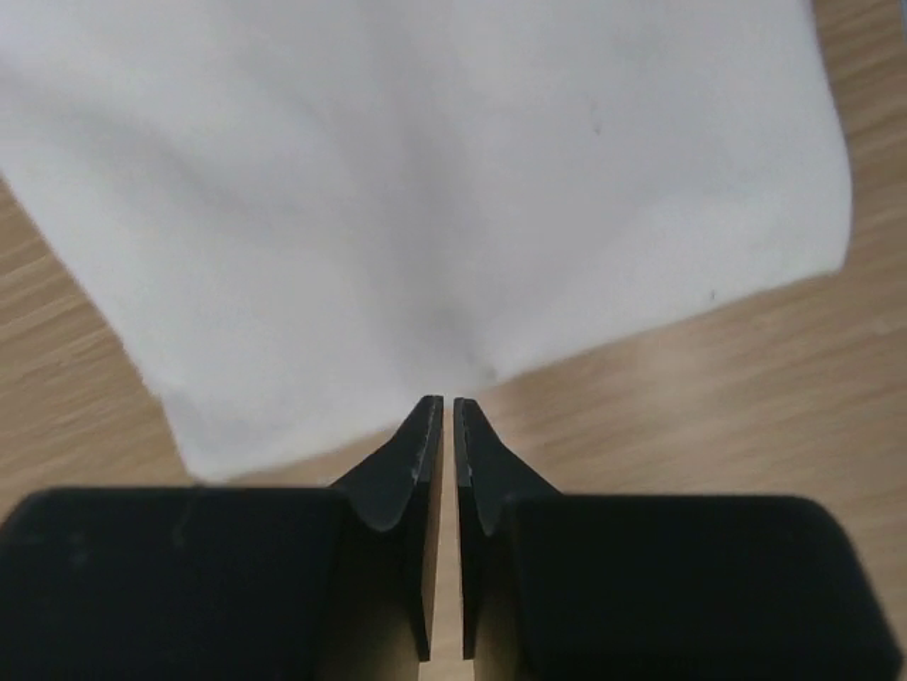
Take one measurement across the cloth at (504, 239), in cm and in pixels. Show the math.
Actual size ≈ 30.9 cm
Edges: (47, 239), (846, 239)
Size in the image = 846 − 47 = 799 px
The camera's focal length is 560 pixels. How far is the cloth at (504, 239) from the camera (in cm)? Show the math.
Depth = focal length × actual size / size in the image = 560 × 30.9 / 799 = 21.7 cm
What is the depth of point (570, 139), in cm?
19.6
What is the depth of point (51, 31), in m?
0.198
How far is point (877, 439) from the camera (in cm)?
22.3
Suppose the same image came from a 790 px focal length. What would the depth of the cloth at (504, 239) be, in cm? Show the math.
Depth = focal length × actual size / size in the image = 790 × 30.9 / 799 = 30.6 cm
